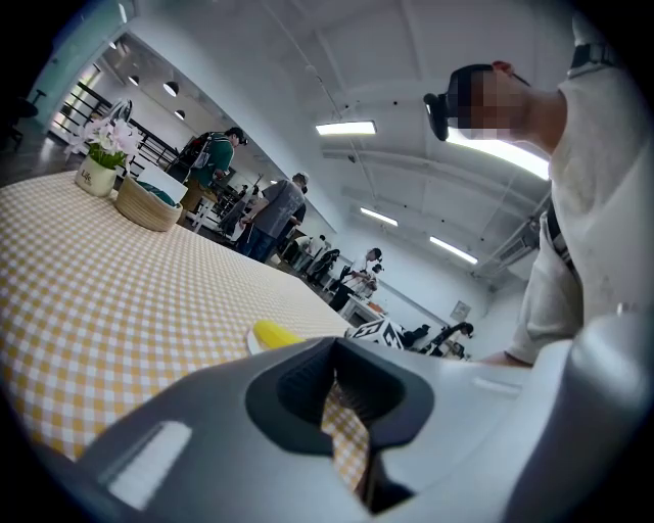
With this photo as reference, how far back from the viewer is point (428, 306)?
3.906m

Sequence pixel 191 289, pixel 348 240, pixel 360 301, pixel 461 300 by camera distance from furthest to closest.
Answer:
pixel 348 240, pixel 461 300, pixel 360 301, pixel 191 289

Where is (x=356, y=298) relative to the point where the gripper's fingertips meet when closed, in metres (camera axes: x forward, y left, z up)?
(2.044, -0.363, -0.500)

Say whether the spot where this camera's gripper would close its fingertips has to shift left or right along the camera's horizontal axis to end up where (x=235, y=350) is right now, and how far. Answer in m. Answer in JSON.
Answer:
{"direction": "left", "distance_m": 0.168}

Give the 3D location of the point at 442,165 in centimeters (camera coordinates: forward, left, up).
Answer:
(206.7, -195.3, 164.1)

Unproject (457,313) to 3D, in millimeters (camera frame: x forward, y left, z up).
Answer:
(3517, -3603, -1503)

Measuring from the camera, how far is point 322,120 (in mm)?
2861

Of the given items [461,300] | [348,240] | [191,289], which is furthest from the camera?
[348,240]

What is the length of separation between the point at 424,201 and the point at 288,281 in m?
3.694

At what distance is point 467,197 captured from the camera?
2.265 metres

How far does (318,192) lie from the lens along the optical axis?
4492mm

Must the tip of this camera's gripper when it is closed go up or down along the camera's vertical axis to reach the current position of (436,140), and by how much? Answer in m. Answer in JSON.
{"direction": "up", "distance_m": 2.035}

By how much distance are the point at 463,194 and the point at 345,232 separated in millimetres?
3797

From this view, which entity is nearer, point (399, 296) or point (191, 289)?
point (191, 289)

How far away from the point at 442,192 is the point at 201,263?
3.781m

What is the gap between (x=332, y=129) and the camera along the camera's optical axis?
2.107 meters

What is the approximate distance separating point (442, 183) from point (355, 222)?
3380 millimetres

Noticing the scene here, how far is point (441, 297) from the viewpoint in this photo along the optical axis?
12.479ft

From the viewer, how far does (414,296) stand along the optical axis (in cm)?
414.2

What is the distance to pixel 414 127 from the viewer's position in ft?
6.319

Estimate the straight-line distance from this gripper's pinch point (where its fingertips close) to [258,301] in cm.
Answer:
39.3

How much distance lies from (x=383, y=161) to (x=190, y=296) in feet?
12.235

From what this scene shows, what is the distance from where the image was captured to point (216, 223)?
3.156 metres

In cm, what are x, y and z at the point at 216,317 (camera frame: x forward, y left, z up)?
(25.1, 22.4, -11.2)

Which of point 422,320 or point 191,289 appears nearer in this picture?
point 191,289

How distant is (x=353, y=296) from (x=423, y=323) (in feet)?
10.447

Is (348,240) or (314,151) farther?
(348,240)
